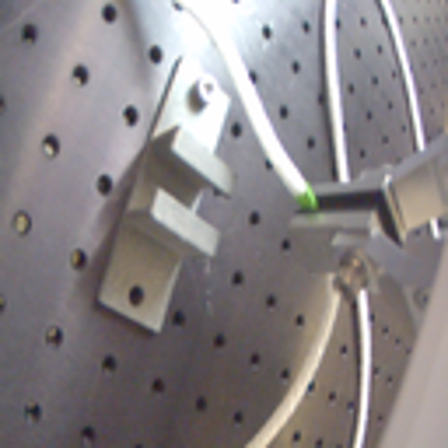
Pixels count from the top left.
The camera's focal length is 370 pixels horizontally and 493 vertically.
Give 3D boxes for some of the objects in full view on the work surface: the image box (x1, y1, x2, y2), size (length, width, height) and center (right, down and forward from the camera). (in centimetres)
silver metal bracket: [98, 60, 234, 332]; [8.5, 2.9, 2.8]; [-1.7, -1.1, 14.3] cm

